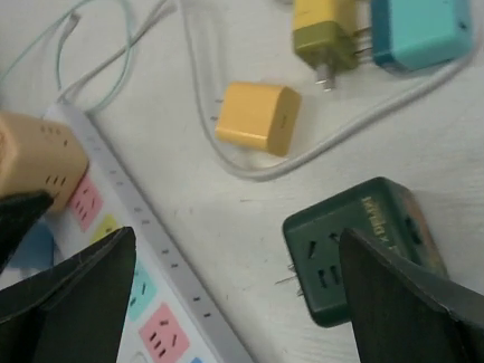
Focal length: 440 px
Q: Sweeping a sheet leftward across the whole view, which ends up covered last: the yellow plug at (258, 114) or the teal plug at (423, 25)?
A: the yellow plug
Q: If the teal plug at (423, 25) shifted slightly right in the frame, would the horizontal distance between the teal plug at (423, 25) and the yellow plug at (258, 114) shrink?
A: no
